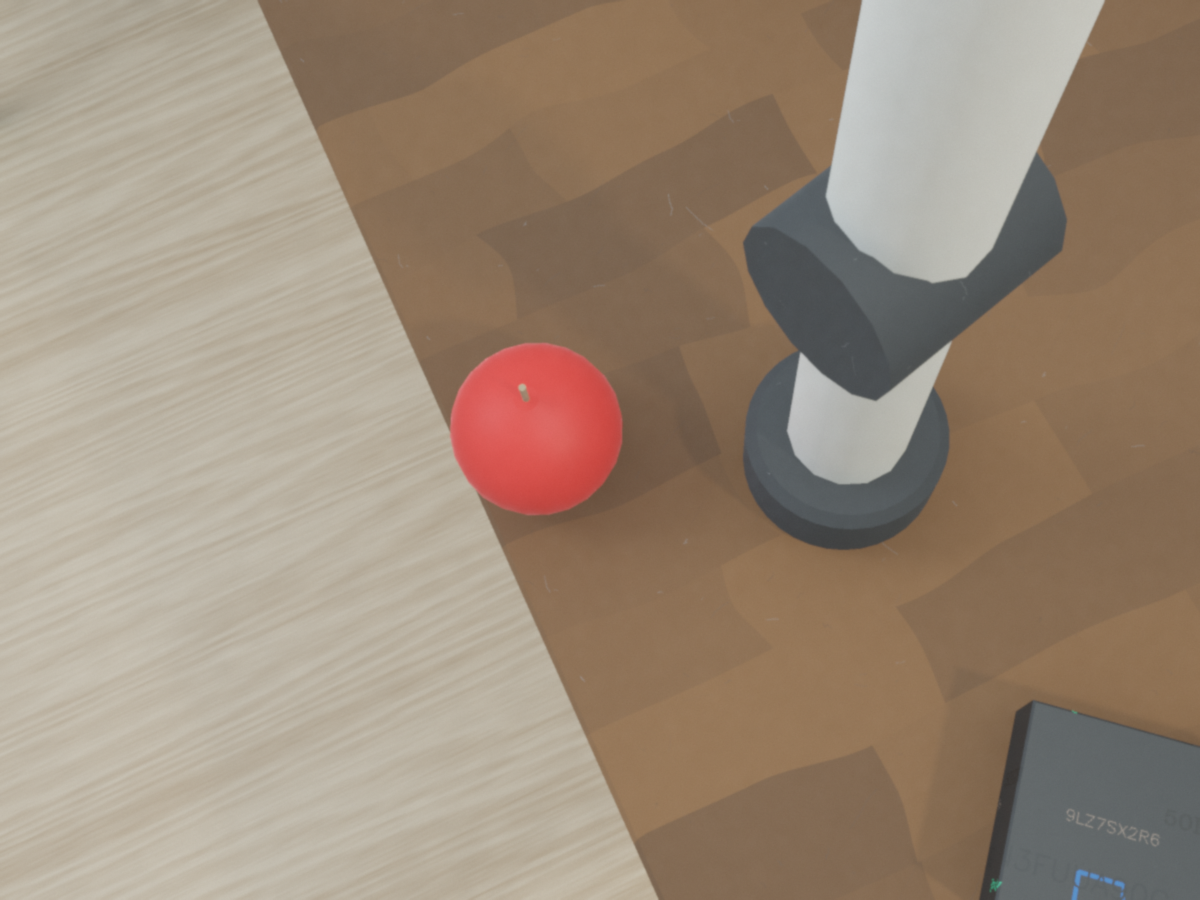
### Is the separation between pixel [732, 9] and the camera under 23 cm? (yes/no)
No

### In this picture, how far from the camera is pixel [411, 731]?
Approx. 112.6 cm

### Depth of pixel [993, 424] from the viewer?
Approx. 48.6 cm

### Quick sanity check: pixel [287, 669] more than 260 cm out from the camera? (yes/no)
No

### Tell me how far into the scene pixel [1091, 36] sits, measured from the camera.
Approx. 54.2 cm

